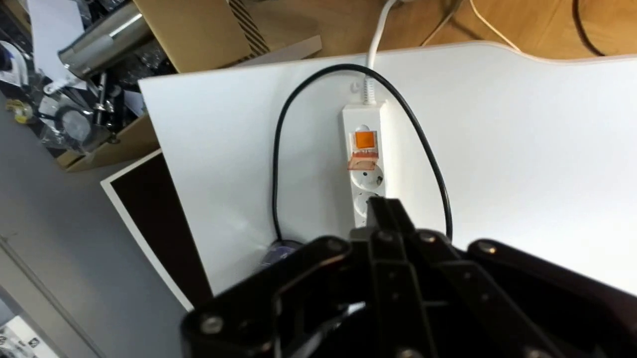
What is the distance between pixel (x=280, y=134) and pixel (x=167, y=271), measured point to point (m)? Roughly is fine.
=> Approximately 0.77 metres
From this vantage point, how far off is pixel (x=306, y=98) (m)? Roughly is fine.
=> Approximately 0.47 metres
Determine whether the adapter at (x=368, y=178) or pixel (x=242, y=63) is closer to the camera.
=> The adapter at (x=368, y=178)
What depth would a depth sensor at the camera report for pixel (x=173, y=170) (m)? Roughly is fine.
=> Approximately 0.61 metres
